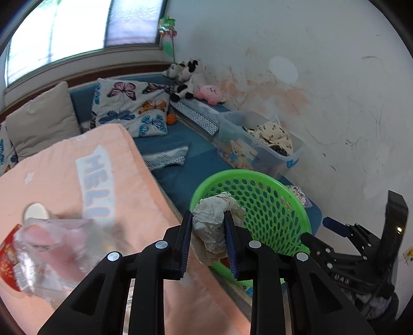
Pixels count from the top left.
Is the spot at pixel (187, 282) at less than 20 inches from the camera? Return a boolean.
True

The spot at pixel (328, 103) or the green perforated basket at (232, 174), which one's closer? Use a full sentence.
For the green perforated basket at (232, 174) versus the spot at pixel (328, 103), closer to the camera is the green perforated basket at (232, 174).

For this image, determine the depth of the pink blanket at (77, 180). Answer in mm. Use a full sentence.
The camera sees the pink blanket at (77, 180) at a depth of 272 millimetres.

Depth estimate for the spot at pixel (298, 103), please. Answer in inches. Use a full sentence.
From the lens, the spot at pixel (298, 103) is about 27.0 inches away.

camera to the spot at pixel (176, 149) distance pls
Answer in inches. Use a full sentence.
From the lens, the spot at pixel (176, 149) is about 35.3 inches away.

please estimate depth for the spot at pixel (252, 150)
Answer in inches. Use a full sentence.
The spot at pixel (252, 150) has a depth from the camera of 27.8 inches.

